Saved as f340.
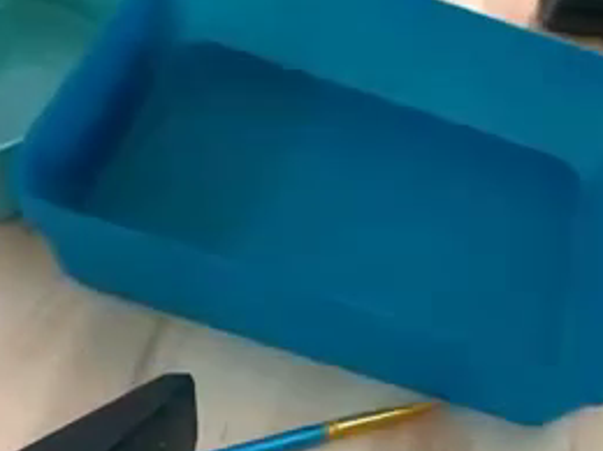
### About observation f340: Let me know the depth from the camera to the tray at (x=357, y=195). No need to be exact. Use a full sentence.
The estimated depth of the tray at (x=357, y=195) from the camera is 38 cm.

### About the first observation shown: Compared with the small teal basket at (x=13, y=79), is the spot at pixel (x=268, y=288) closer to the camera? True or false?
True

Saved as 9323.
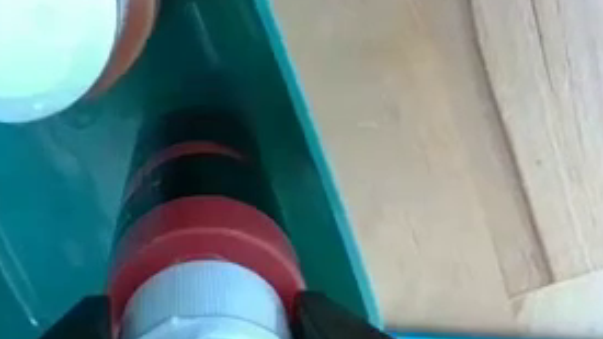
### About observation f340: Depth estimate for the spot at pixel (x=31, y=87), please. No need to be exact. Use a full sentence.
The scene depth at the spot at pixel (x=31, y=87) is 39 cm.

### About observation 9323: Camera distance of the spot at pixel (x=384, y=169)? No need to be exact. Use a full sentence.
The camera's distance to the spot at pixel (x=384, y=169) comes out to 20 cm.

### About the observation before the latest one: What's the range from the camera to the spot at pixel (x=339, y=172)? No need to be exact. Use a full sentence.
Relative to the camera, the spot at pixel (x=339, y=172) sits at a depth of 39 cm.

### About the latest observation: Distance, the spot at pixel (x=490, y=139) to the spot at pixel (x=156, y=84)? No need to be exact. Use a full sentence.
As the crow flies, the spot at pixel (x=490, y=139) to the spot at pixel (x=156, y=84) is 9 cm.

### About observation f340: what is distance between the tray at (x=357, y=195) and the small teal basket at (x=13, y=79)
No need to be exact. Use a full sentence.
Taking depth into account, the tray at (x=357, y=195) and the small teal basket at (x=13, y=79) are 18 cm apart.

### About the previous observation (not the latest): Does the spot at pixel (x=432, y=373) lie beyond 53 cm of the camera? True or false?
False

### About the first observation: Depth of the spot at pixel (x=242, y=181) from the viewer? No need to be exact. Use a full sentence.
The scene depth at the spot at pixel (x=242, y=181) is 38 cm.

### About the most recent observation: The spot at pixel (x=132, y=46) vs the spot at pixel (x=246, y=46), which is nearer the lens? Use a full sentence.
From the camera's viewpoint, the closer of the spot at pixel (x=132, y=46) and the spot at pixel (x=246, y=46) is the spot at pixel (x=132, y=46).

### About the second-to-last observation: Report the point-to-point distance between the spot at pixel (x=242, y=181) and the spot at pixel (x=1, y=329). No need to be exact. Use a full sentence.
The straight-line distance between the spot at pixel (x=242, y=181) and the spot at pixel (x=1, y=329) is 13 cm.

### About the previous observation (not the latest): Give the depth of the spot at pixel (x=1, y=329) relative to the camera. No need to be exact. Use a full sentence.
Measured from the camera, the spot at pixel (x=1, y=329) is 32 cm away.

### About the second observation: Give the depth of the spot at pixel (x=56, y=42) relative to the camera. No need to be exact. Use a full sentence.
From the lens, the spot at pixel (x=56, y=42) is about 8 cm away.

